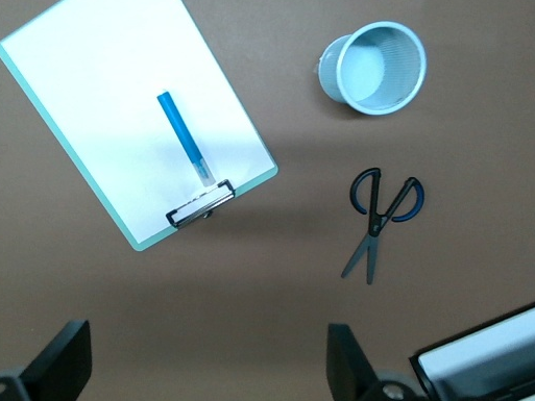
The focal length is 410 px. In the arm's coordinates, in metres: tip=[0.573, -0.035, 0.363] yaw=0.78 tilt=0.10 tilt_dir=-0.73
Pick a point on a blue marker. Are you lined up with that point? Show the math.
Blue marker: pixel (166, 101)
Going straight down, the gripper lands at: (226, 171)
Error right in the picture ≈ -0.070 m
Error up in the picture ≈ 0.089 m
Picture right, in the arm's axes = (cos(yaw), sin(yaw)) = (cos(0.78), sin(0.78)) = (0.711, 0.703)
Picture up, in the arm's axes = (-sin(yaw), cos(yaw)) = (-0.703, 0.711)
Move = error right × picture right + error up × picture up = -0.070 × (0.711, 0.703) + 0.089 × (-0.703, 0.711) = (-0.112, 0.014) m
Goal = tip + move = (0.573, -0.035) + (-0.112, 0.014) = (0.461, -0.021) m
Distance to move = √((-0.112)² + 0.014²) = 0.113 m
Lined up (within 0.02 m)? 0.113 ≥ 0.02, so no
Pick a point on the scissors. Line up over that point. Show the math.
Scissors: pixel (377, 221)
Going straight down, the gripper lands at: (226, 171)
Error right in the picture ≈ 0.200 m
Error up in the picture ≈ -0.070 m
Picture right, in the arm's axes = (cos(yaw), sin(yaw)) = (cos(0.78), sin(0.78)) = (0.711, 0.703)
Picture up, in the arm's axes = (-sin(yaw), cos(yaw)) = (-0.703, 0.711)
Move = error right × picture right + error up × picture up = 0.200 × (0.711, 0.703) + (-0.070) × (-0.703, 0.711) = (0.191, 0.091) m
Goal = tip + move = (0.573, -0.035) + (0.191, 0.091) = (0.764, 0.056) m
Distance to move = √(0.191² + 0.091²) = 0.212 m
Lined up already (within 0.02 m)? 0.212 ≥ 0.02, so no
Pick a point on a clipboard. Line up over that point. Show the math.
Clipboard: pixel (119, 44)
Going straight down, the gripper lands at: (226, 171)
Error right in the picture ≈ -0.125 m
Error up in the picture ≈ 0.158 m
Picture right, in the arm's axes = (cos(yaw), sin(yaw)) = (cos(0.78), sin(0.78)) = (0.711, 0.703)
Picture up, in the arm's axes = (-sin(yaw), cos(yaw)) = (-0.703, 0.711)
Move = error right × picture right + error up × picture up = -0.125 × (0.711, 0.703) + 0.158 × (-0.703, 0.711) = (-0.200, 0.024) m
Goal = tip + move = (0.573, -0.035) + (-0.200, 0.024) = (0.373, -0.011) m
Distance to move = √((-0.200)² + 0.024²) = 0.201 m
Lined up already (within 0.02 m)? 0.201 ≥ 0.02, so no
